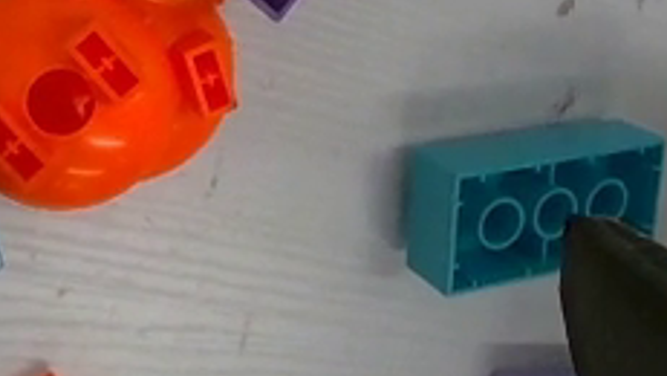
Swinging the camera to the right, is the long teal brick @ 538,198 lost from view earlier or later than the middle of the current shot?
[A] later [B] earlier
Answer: [A]
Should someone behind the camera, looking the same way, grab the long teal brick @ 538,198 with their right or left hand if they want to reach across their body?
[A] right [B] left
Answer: [B]
